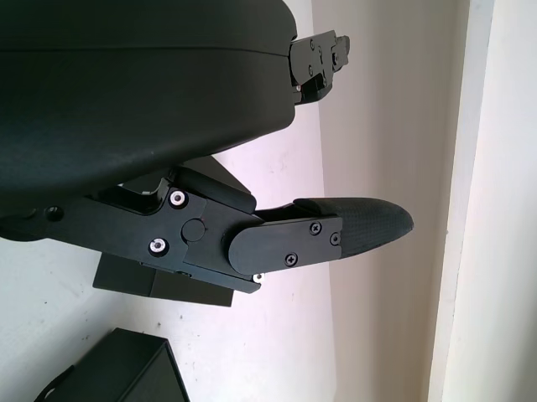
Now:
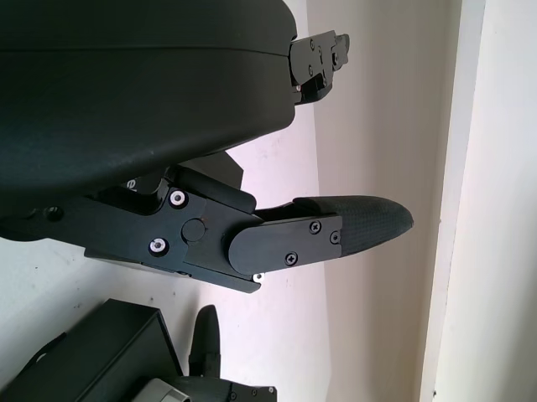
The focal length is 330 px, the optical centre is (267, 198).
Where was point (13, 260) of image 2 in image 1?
[22, 296]
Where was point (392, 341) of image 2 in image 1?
[398, 351]
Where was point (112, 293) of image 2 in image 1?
[120, 322]
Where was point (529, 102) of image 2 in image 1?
out of view
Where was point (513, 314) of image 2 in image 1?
[521, 325]
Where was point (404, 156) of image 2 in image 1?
[409, 167]
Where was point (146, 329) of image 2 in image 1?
[155, 361]
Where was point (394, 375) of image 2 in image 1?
[401, 385]
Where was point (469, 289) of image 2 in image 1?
[477, 300]
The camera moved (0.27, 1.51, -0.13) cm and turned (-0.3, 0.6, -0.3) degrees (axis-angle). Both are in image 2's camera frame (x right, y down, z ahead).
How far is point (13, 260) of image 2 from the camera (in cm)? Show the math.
Same point in image 1: (22, 296)
Lens distortion: small
Without the rotation = (22, 296) rotated by (0.3, -0.6, 0.3) degrees = (16, 294)
Disparity in y = 294 - 260 = 34 px
Pixels from centre = 294 - 198 = 96 px
Depth = (focal length · move down - pixels from centre · move ahead) / disparity = (330 · 1.51 - 96 · (-0.13)) / 34 = (498.3 - (-12.48)) / 34 = 510.78 / 34 = 15.0 cm
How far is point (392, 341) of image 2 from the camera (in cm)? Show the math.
Same point in image 1: (398, 351)
Lens distortion: small
Without the rotation = (398, 351) rotated by (0.3, -0.6, 0.3) degrees = (393, 349)
Disparity in y = 349 - 341 = 8 px, too small to triangulate
Depth by eye ≈ 59.9 cm
